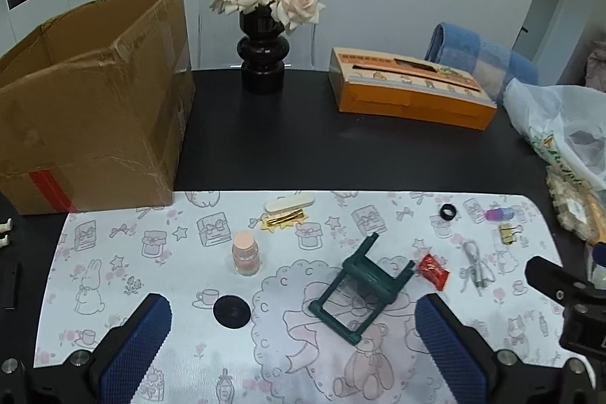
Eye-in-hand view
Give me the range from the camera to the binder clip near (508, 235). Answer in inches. About 13.8 inches.
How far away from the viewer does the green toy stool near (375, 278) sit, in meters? The depth is 0.253 meters.
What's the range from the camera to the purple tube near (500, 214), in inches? Depth: 14.6 inches.
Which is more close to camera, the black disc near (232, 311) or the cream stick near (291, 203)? The black disc is nearer the lens.
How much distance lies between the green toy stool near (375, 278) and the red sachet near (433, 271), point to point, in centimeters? Straight line: 9.9 centimeters.
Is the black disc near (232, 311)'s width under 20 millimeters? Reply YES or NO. NO
